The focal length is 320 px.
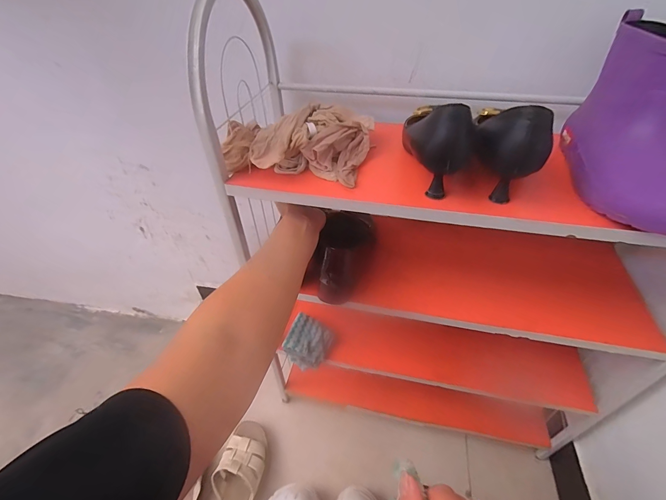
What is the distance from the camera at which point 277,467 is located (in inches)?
30.33

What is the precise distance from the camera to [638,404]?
1.737 ft

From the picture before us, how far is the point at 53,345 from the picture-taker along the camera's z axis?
1.153 m

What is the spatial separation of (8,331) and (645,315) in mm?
1822

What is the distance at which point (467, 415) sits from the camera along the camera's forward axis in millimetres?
769

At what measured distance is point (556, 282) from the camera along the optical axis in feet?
1.809

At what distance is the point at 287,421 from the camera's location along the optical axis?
0.819m

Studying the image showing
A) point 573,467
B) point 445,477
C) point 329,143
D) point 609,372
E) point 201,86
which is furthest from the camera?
point 445,477

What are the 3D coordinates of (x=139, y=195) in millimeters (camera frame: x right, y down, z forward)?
(-494, -138, 827)

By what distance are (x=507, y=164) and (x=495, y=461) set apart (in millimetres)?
827

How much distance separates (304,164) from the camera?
419mm

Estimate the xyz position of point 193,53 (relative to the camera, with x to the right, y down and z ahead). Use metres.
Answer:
(-0.141, -0.199, 0.327)

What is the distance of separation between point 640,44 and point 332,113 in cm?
34.1

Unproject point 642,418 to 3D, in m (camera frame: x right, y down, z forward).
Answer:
(0.500, 0.271, 0.523)

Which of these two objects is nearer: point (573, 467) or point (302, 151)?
point (302, 151)

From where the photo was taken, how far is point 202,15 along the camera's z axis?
326 millimetres

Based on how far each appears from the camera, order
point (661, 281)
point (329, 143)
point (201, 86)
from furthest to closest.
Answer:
point (661, 281) → point (329, 143) → point (201, 86)

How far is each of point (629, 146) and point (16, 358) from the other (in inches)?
68.34

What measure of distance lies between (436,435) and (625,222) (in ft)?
2.171

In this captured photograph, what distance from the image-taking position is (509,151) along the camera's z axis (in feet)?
1.027

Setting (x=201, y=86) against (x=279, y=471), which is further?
(x=279, y=471)

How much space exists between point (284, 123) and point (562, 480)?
879 millimetres
